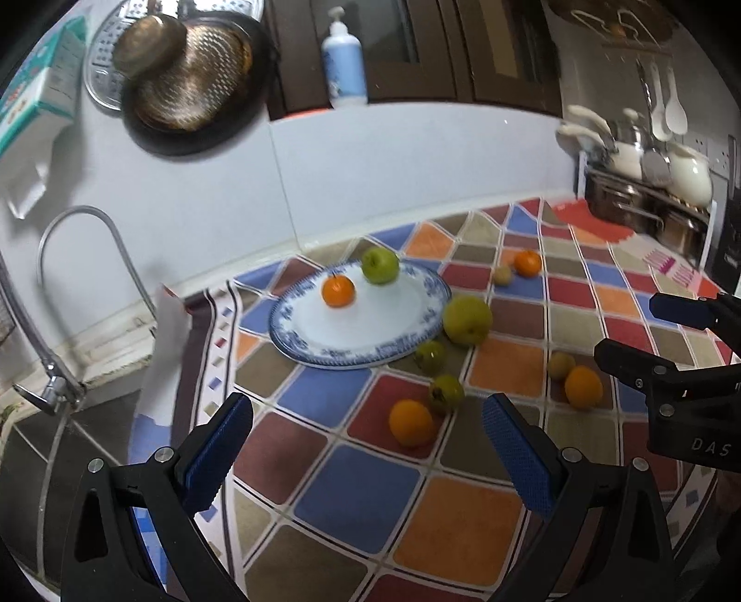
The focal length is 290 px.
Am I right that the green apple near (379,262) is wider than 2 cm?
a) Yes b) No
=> a
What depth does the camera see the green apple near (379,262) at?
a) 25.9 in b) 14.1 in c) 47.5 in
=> b
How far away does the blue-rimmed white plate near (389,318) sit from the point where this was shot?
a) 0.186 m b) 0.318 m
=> b
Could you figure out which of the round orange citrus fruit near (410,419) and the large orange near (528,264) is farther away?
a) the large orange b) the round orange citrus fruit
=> a
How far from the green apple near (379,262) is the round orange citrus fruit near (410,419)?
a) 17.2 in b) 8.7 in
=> b
